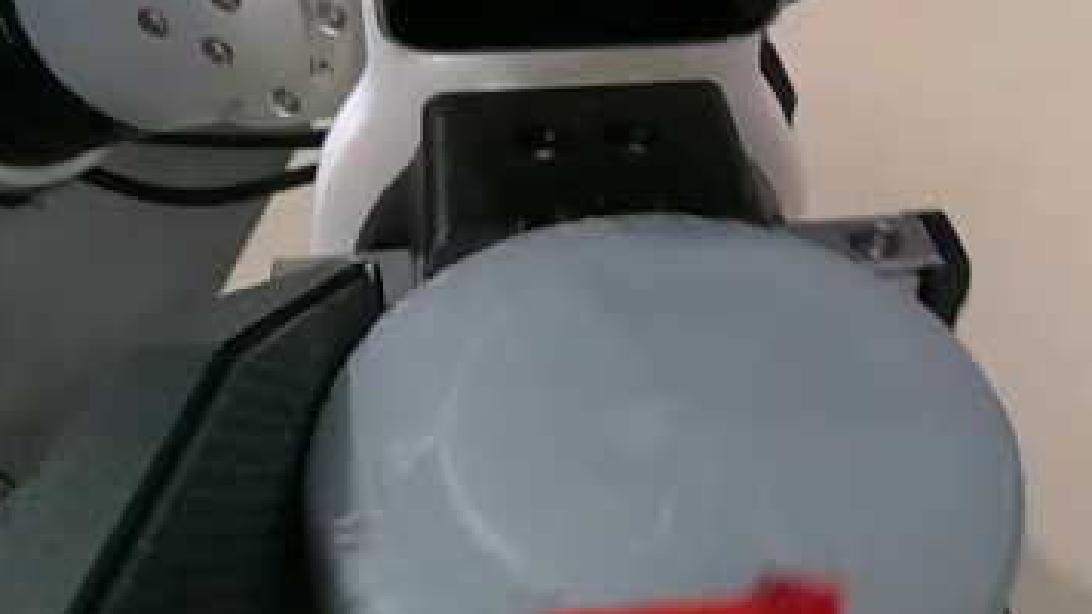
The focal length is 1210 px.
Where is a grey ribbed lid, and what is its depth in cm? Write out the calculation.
Position in the image: (661, 406)
Edge pixels: (314, 524), (1019, 524)
Size in pixels = 1019 - 314 = 705 px
True size: about 4.5 cm
Depth = focal length * true size / size in pixels = 1210 * 4.5 / 705 = 7.7 cm
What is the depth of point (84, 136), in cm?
24.7
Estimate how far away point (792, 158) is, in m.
0.16
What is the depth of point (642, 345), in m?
0.08
